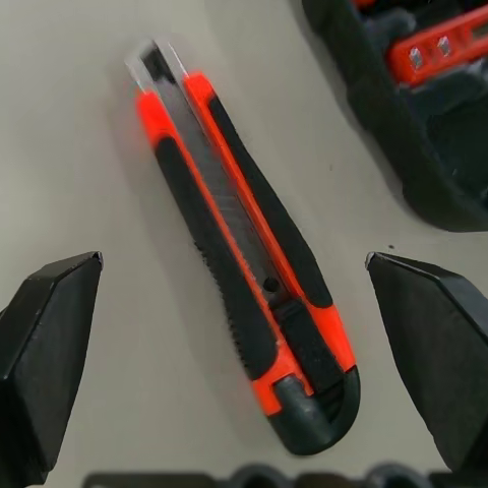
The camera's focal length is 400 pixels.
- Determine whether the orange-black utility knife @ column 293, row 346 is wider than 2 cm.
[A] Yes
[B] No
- A
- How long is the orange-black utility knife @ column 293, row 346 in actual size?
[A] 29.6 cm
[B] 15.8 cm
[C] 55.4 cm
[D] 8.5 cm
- B
